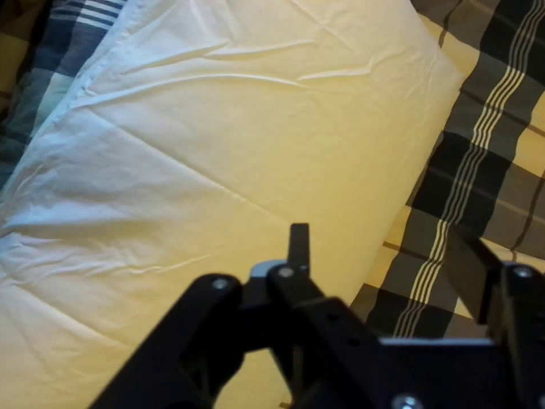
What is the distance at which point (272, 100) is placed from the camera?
44.1 cm

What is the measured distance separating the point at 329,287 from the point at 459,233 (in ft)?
1.252

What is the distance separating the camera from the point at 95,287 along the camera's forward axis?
40.6cm

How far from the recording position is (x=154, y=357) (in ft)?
0.296

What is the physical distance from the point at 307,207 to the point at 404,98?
0.198 m

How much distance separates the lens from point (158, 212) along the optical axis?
412 mm

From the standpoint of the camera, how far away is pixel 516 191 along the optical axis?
30.11 inches

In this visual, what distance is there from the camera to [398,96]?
51.7cm

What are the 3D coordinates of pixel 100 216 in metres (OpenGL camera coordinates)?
(-0.159, -0.011, -0.399)

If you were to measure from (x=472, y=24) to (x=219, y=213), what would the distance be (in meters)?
0.617

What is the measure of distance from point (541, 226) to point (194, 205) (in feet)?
2.298

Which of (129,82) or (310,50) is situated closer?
(129,82)

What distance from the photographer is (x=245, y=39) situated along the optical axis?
0.428 m

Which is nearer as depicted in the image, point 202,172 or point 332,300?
point 332,300

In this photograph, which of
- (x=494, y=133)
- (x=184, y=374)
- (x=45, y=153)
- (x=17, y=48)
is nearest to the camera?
(x=184, y=374)

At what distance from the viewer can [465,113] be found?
744 mm

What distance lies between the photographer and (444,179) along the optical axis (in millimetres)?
741

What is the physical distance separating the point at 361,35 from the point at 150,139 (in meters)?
0.267

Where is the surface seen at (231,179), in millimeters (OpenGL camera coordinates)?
(-42, 26, -431)

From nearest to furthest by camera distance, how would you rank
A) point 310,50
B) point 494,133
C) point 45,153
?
point 45,153
point 310,50
point 494,133

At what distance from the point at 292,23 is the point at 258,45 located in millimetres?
48

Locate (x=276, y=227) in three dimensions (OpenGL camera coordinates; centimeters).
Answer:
(0.5, -2.5, -45.4)

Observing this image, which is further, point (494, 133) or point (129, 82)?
point (494, 133)
